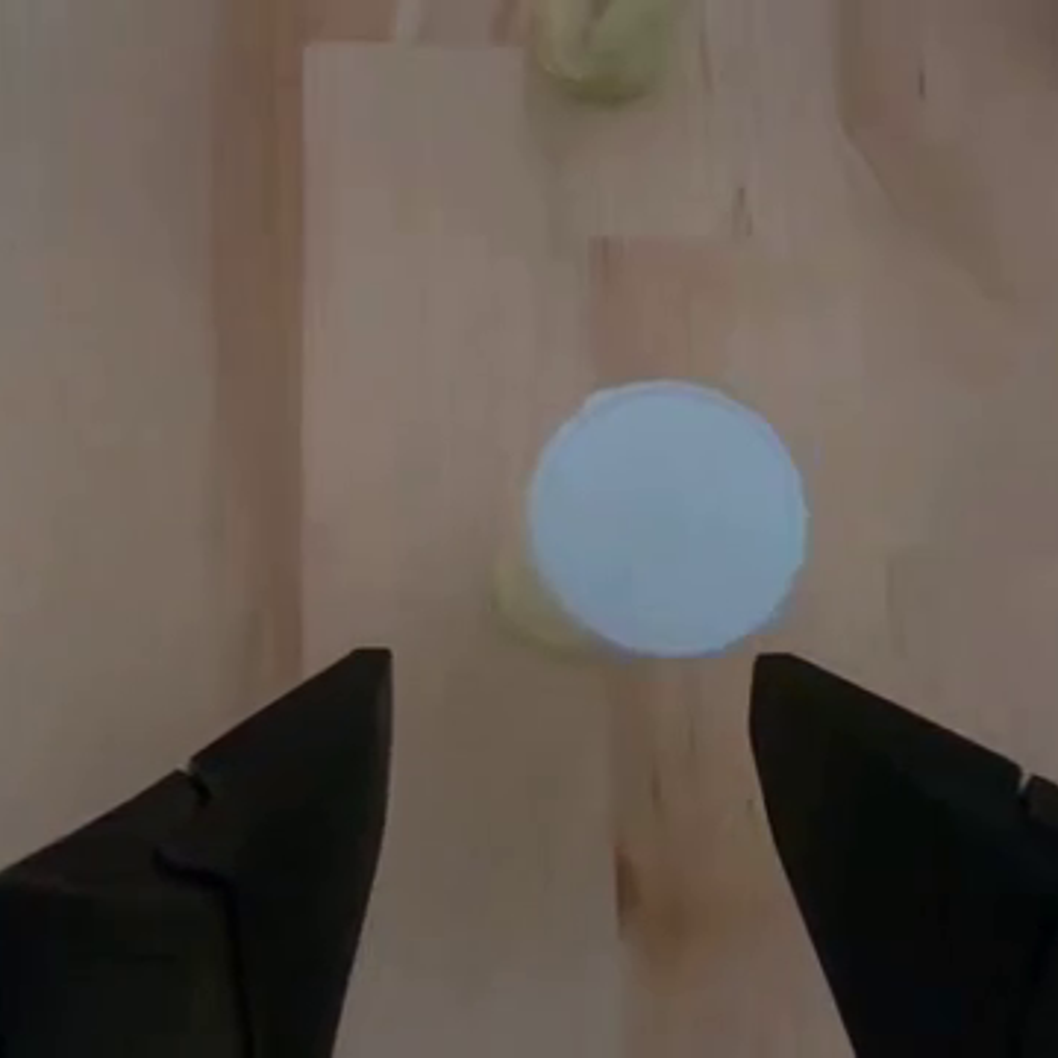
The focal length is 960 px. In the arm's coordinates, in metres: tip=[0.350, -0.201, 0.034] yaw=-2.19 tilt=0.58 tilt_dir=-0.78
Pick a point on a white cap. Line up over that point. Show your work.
White cap: at (671, 518)
Going straight down, the gripper lands at: (543, 719)
Error right in the picture ≈ 0.003 m
Error up in the picture ≈ 0.015 m
Picture right, in the arm's axes = (cos(yaw), sin(yaw)) = (cos(-2.19), sin(-2.19)) = (-0.580, -0.814)
Picture up, in the arm's axes = (-sin(yaw), cos(yaw)) = (0.814, -0.580)
Move = error right * picture right + error up * picture up = 0.003 * (-0.580, -0.814) + 0.015 * (0.814, -0.580) = (0.010, -0.011) m
Target = tip + move = (0.350, -0.201) + (0.010, -0.011) = (0.360, -0.212) m
Distance to move = sqrt(0.010^2 + (-0.011)^2) = 0.015 m
Lined up before the move (within 0.02 m)? 0.015 < 0.02, so yes
